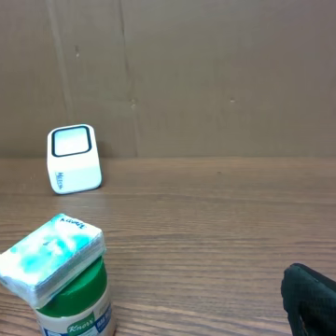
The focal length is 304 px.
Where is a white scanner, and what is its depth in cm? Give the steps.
Pixel: (73, 159)
Edge pixels: (47, 163), (98, 155)
Apparent span = √((98 - 47)² + (163 - 155)²) = 52 px
True span ≈ 8.8 cm
Distance = focal length × true span / apparent span = 304 × 8.8 / 52 = 51.4 cm
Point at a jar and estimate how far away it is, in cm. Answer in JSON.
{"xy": [80, 299], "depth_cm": 23.1}
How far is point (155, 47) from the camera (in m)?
0.555
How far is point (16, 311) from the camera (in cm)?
31.7
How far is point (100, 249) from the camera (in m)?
0.255
